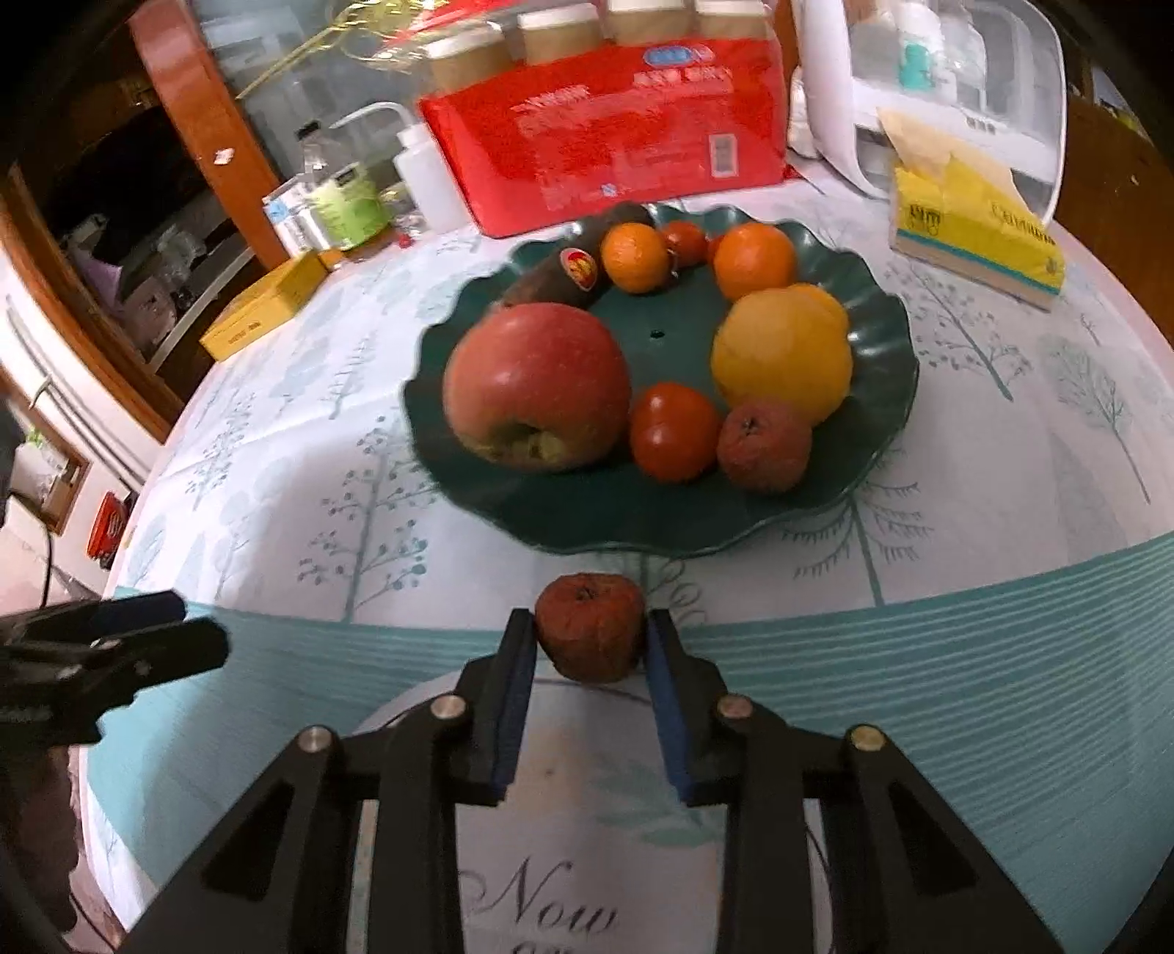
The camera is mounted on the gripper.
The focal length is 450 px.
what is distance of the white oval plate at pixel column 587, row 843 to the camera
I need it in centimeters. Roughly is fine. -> 11 cm.
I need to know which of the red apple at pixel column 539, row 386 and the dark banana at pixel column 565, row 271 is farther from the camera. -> The dark banana.
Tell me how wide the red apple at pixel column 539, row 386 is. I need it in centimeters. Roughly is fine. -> 6 cm.
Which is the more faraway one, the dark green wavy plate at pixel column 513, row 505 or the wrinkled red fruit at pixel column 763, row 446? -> The dark green wavy plate.
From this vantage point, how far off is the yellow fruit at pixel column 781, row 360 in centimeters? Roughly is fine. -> 13 cm.
